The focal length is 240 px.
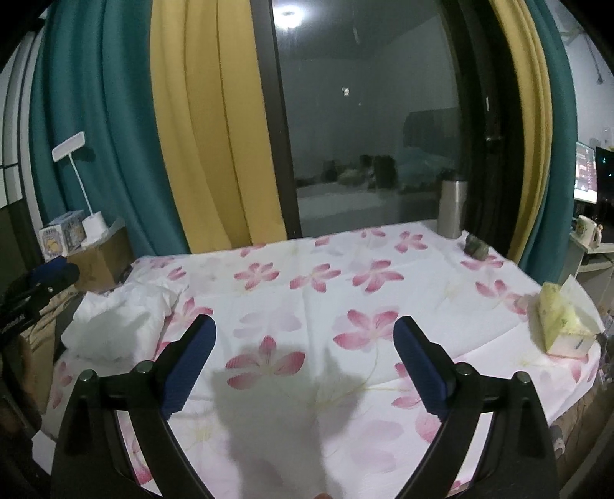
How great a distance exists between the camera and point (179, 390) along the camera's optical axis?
0.066 meters

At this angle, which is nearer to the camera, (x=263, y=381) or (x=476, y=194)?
(x=263, y=381)

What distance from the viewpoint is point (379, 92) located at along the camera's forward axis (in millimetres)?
678

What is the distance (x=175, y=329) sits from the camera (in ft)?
1.171

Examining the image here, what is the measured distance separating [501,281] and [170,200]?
0.799 metres

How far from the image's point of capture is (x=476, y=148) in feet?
2.448

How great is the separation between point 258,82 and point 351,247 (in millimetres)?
441

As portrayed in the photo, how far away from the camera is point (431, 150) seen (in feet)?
2.777

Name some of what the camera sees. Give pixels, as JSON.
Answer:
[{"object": "dark window", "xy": [368, 134]}]

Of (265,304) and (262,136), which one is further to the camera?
(262,136)

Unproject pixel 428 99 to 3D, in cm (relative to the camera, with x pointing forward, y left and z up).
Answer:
(73.8, -51.7, 65.2)

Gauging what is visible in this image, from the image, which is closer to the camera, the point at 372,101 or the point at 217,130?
the point at 217,130

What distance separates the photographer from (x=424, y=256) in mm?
465

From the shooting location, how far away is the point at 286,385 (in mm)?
252

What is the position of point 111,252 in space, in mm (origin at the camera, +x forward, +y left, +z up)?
(507, 557, 4)

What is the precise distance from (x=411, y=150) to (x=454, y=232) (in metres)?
0.488

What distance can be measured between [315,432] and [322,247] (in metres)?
0.440

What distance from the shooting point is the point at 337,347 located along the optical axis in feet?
0.975
